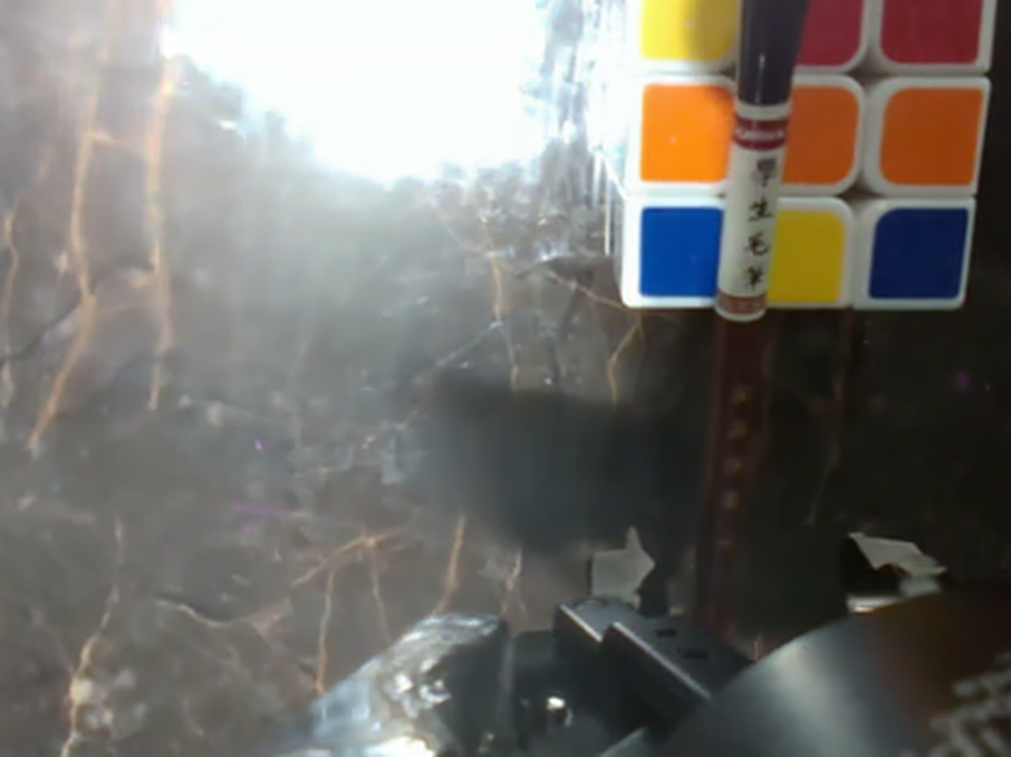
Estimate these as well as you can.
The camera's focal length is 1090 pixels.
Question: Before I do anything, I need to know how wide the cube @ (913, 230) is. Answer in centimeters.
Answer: around 1.7 cm

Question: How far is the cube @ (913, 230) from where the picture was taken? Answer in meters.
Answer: around 0.171 m

